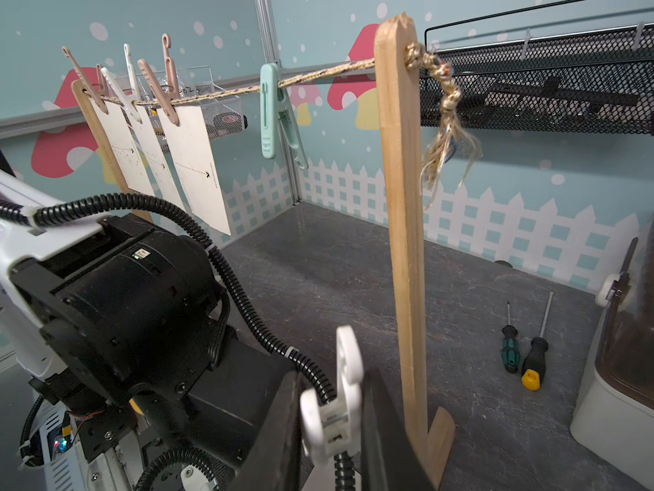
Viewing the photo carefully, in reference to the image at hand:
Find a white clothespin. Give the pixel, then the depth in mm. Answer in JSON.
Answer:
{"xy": [343, 397], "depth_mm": 85}

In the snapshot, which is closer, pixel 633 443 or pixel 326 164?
pixel 633 443

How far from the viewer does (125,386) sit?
154 mm

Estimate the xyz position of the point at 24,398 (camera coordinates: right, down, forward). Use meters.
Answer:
(-0.572, 0.270, 0.522)

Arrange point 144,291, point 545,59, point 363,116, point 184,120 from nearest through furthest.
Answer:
point 144,291
point 184,120
point 545,59
point 363,116

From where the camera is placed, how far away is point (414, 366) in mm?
195

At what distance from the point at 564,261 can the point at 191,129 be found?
2.552ft

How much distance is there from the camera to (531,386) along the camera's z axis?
436 millimetres

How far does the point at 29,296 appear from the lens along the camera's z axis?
0.15 metres

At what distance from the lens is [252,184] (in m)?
0.98

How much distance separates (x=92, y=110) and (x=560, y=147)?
0.85 m

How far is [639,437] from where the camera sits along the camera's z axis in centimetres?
32.1

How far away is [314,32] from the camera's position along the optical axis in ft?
2.53

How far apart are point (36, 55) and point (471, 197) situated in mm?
979

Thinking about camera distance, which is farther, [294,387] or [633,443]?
[633,443]

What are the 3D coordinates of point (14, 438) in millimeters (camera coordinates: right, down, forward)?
(-524, 301, 466)

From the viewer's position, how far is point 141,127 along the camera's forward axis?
1.170 feet

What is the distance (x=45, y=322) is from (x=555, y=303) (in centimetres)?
75.1
